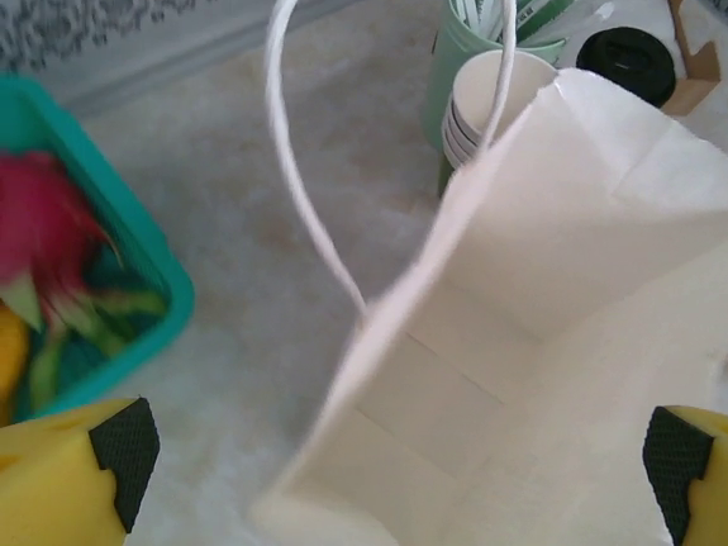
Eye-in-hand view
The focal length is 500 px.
Considering only straight-line distance, is the white paper bag at (577,293) more than 20 centimeters from the gripper's fingertips? Yes or no? -> Yes
As the camera sees it, how much left or right, up or down, and forward or back does the black lid at (626,55) need to travel to get to the white paper bag at (577,293)? -> 7.6 centimeters left, 19.9 centimeters down, 9.0 centimeters back
